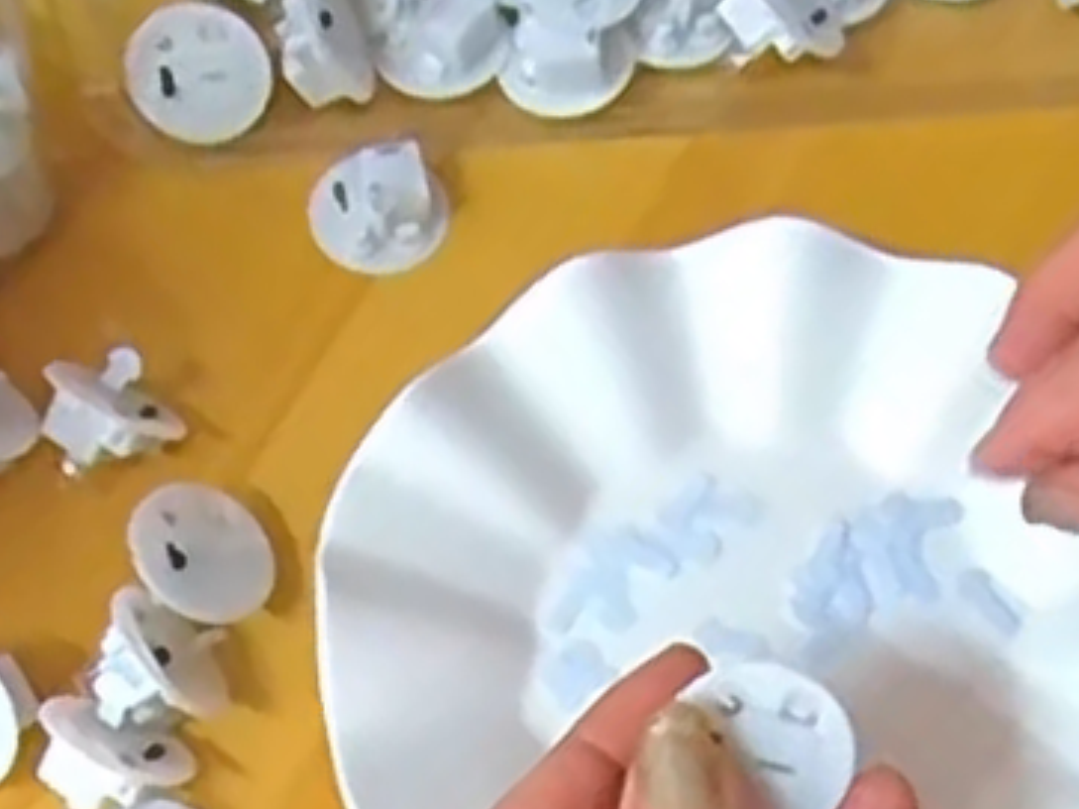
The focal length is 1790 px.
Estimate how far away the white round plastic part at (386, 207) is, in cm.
42.1
